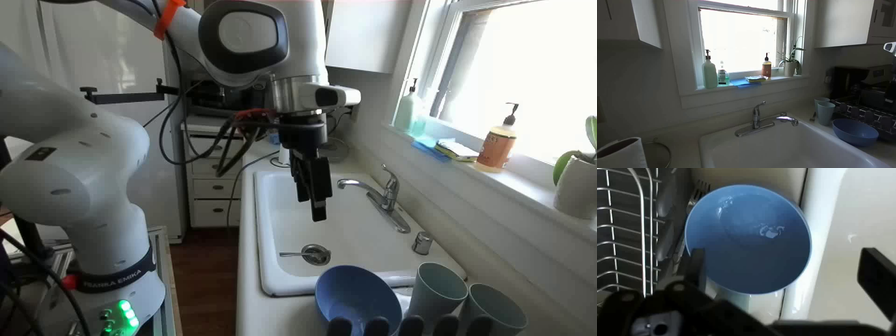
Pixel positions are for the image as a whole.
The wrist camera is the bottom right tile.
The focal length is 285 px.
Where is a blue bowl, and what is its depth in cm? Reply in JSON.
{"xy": [750, 238], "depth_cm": 44.7}
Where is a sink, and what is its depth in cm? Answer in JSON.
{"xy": [886, 192], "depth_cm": 55.2}
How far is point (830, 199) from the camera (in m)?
0.382
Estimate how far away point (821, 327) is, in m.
0.094
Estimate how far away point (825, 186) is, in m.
0.373
